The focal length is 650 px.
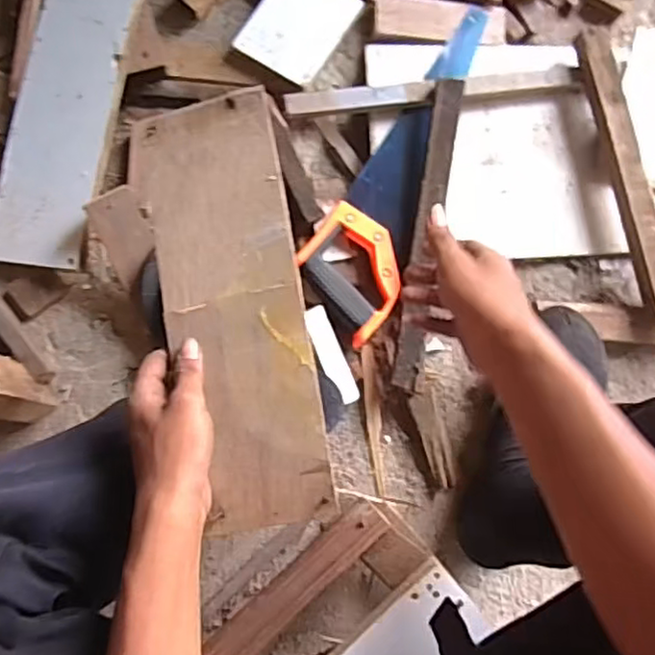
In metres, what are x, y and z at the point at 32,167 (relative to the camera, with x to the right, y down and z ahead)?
(-0.332, -0.180, 0.693)

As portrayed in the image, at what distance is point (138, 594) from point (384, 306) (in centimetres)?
44.4

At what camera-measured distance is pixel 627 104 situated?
2.735ft

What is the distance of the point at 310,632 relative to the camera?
2.286 ft

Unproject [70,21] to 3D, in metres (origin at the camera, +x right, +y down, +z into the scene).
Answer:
(-0.299, -0.357, 0.722)

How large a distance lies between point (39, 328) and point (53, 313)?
22mm

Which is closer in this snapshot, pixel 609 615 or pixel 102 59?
pixel 609 615

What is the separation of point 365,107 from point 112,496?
536 mm

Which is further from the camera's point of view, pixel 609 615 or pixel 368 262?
pixel 368 262

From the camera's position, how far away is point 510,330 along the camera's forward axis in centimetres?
45.4

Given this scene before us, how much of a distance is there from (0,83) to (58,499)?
0.556 meters

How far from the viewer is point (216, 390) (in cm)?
48.5

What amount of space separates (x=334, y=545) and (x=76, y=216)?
0.432m

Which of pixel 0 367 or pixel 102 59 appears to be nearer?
pixel 0 367

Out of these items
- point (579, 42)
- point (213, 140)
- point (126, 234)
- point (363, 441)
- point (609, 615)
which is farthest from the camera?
point (579, 42)

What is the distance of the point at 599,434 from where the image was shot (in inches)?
15.69

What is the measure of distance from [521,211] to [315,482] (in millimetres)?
479

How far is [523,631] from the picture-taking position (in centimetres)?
42.6

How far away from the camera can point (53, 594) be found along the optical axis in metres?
0.416

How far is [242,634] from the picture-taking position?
0.590 m

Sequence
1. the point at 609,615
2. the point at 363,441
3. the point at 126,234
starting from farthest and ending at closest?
the point at 363,441, the point at 126,234, the point at 609,615

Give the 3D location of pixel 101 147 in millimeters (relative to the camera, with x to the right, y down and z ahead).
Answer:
(-250, -199, 690)

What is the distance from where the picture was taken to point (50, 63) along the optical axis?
71.6 cm
